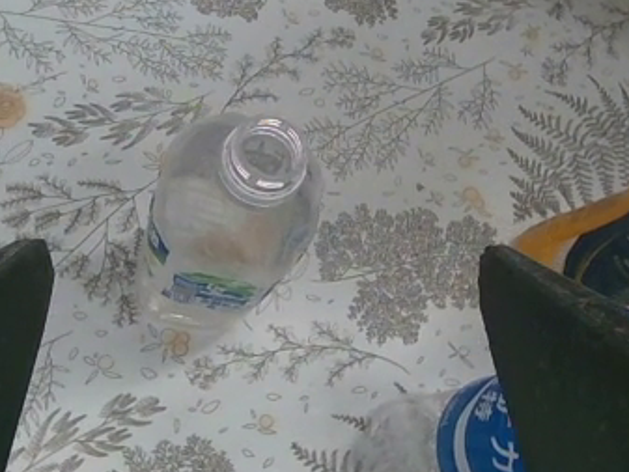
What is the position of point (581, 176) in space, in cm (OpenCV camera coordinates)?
(18.9, -4.3, 53.0)

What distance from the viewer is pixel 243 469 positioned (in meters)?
0.407

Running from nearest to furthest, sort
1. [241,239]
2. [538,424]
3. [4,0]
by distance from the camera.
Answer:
[538,424]
[241,239]
[4,0]

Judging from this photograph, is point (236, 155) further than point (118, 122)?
No

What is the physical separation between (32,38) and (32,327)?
0.354m

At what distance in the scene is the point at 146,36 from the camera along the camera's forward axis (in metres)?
0.462

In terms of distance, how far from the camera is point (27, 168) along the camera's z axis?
41.6cm

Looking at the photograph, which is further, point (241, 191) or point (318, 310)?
point (318, 310)

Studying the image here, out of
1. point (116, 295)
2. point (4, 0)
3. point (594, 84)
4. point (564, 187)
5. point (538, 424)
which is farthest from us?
point (594, 84)

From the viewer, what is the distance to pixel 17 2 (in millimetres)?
442

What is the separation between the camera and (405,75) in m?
0.512

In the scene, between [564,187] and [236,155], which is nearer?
[236,155]

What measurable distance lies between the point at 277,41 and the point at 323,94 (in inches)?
1.90

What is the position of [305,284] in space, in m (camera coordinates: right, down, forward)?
(-0.006, 0.029, 0.446)

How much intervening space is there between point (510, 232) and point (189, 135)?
0.285 m

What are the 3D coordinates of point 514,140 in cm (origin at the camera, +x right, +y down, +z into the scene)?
(14.0, -6.8, 52.2)

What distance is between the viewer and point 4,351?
12.6cm

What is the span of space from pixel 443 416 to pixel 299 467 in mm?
114

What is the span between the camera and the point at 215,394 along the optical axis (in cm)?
41.3

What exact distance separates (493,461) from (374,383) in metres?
0.143

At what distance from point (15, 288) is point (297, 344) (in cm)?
31.3

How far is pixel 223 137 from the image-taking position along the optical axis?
0.264 meters

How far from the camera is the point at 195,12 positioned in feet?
1.565
